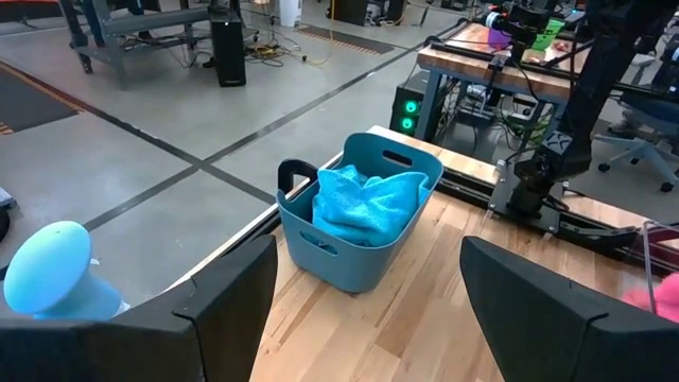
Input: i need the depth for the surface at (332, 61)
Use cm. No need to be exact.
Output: 415
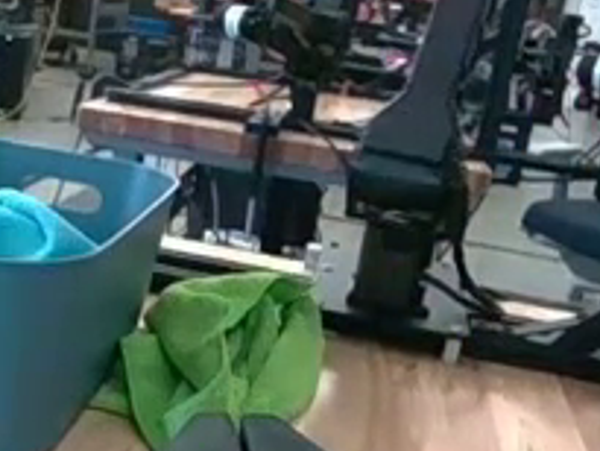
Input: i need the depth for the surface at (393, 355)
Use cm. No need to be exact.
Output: 74
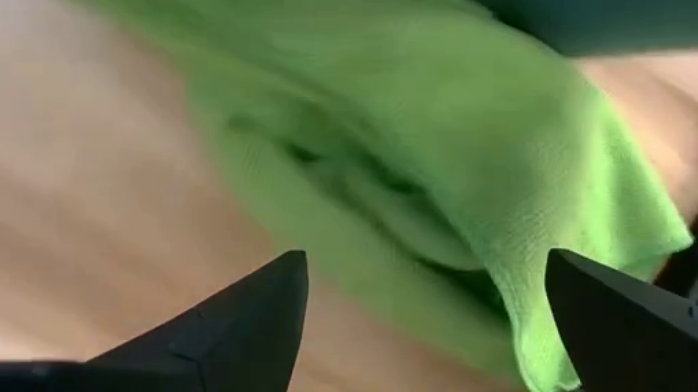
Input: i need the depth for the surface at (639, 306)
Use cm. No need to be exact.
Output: 7
